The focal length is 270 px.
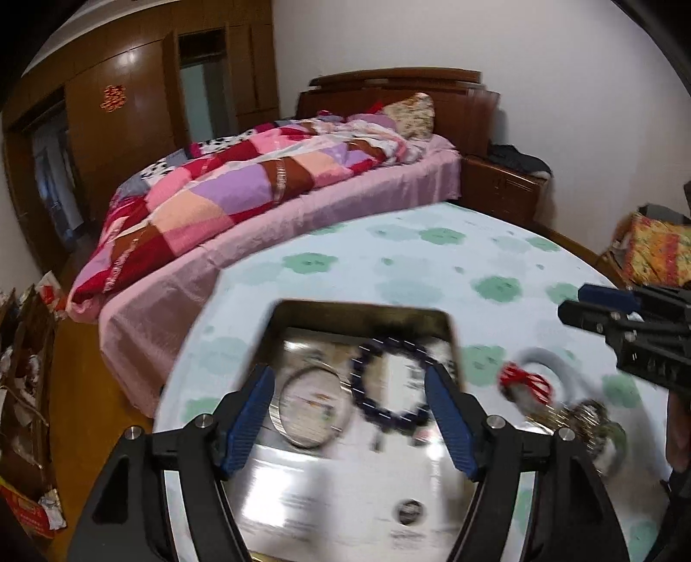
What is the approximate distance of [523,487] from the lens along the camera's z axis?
12.6cm

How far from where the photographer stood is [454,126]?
53.55 inches

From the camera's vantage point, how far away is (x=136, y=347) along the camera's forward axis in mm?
574

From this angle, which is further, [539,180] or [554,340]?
[539,180]

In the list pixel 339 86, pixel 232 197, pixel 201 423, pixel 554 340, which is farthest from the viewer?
pixel 339 86

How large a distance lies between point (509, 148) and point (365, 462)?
1924 mm

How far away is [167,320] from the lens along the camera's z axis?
631mm

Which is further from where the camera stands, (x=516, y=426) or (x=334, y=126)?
(x=334, y=126)

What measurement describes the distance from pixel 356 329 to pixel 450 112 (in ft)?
5.835

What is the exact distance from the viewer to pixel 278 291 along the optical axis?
0.289 metres

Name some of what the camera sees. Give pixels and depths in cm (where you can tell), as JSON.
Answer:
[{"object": "silver bangle", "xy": [309, 407]}, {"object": "flower-patterned table", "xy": [389, 264], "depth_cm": 32.1}, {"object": "open metal tin", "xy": [445, 329], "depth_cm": 20.8}, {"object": "dark blue bead bracelet", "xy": [389, 385]}]

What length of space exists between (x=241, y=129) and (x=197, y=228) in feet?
9.011

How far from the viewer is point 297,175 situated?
34.33 inches

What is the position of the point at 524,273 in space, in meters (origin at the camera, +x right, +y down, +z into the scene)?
(0.234, -0.034, 0.298)

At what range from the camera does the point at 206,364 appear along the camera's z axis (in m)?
0.217

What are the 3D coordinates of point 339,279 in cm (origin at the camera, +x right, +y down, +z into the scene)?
(-1.0, -2.1, 30.2)

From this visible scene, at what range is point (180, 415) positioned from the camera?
0.176 meters

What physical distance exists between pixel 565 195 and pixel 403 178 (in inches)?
47.70
